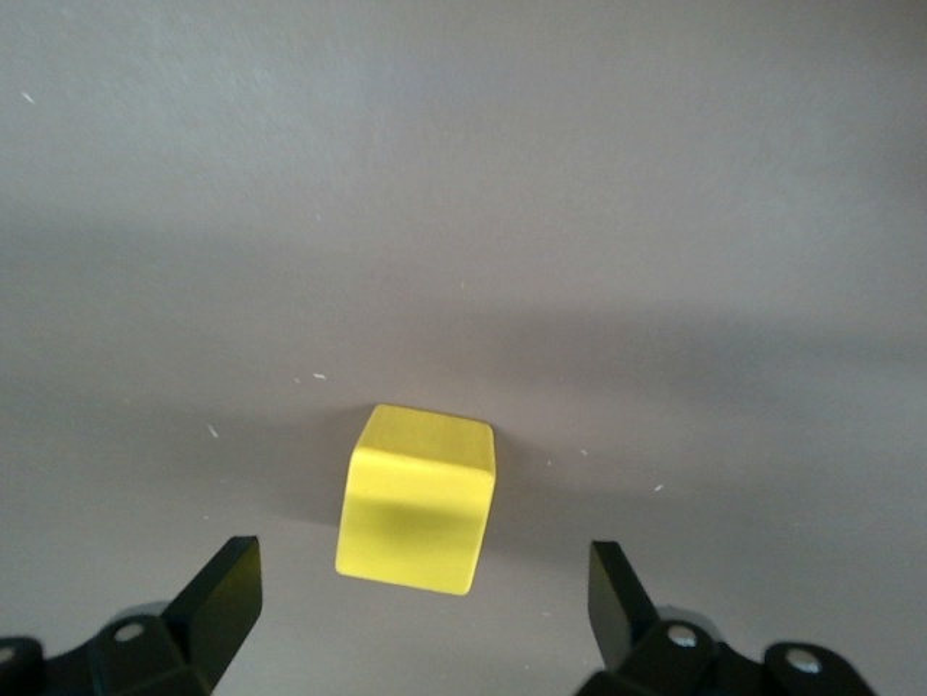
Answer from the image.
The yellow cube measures 0.05m across.
